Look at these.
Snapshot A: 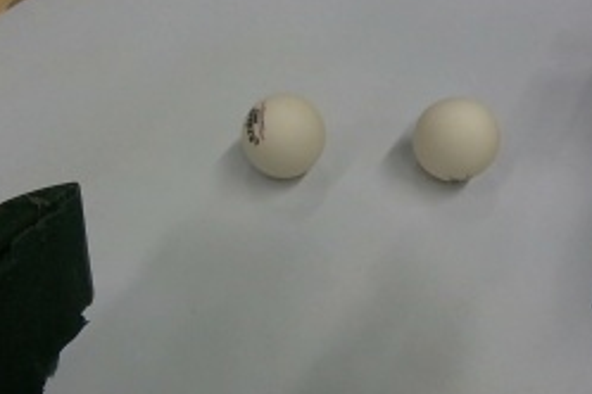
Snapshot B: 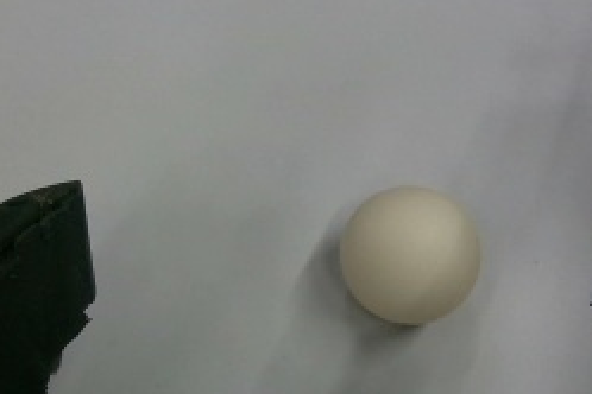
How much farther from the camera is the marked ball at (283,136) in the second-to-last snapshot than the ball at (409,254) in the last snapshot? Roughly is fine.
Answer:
4 inches
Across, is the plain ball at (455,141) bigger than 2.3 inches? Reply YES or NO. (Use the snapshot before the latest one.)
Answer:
NO
